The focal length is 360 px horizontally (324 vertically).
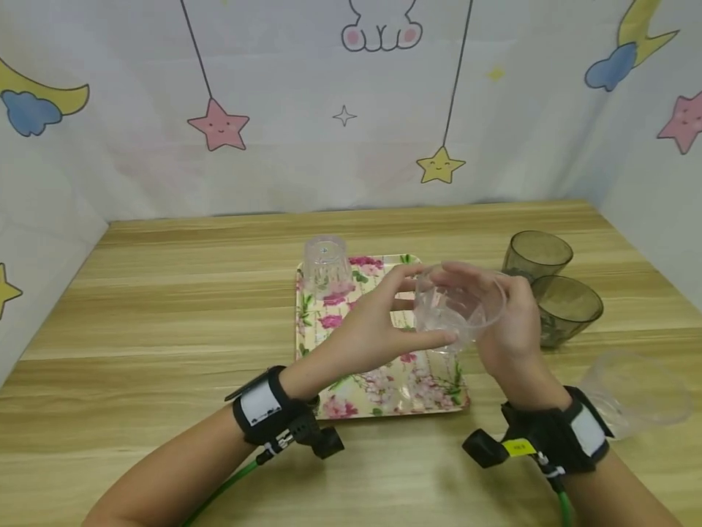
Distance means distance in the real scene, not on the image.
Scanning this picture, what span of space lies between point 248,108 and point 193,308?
0.38 m

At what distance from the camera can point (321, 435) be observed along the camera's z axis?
324 mm

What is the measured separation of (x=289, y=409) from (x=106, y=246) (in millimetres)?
581

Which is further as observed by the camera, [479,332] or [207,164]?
[207,164]

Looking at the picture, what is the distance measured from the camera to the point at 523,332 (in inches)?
12.70

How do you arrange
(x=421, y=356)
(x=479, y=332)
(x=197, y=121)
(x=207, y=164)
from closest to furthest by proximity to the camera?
1. (x=479, y=332)
2. (x=421, y=356)
3. (x=197, y=121)
4. (x=207, y=164)

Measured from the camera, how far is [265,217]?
754mm

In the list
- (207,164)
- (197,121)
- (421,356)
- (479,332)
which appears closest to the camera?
(479,332)

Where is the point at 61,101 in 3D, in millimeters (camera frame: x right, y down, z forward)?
(-463, -288, 540)

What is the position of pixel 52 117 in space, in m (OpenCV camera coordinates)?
(-0.492, -0.267, 0.555)

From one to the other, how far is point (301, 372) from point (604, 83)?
2.315 feet

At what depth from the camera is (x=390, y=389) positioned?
1.516ft

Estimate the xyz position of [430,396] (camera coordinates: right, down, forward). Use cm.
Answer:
(9.8, 18.6, 45.9)

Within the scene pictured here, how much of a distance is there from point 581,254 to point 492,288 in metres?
0.38

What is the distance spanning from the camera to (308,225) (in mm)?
732

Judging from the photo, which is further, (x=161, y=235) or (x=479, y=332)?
(x=161, y=235)

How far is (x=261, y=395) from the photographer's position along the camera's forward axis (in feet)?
0.99

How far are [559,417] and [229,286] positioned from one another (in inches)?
18.64

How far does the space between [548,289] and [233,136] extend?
1.888 feet

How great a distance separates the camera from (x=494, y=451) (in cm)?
32.3

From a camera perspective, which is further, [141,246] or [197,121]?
[141,246]

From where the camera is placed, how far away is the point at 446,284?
15.89 inches

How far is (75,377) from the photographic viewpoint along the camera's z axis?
461 mm
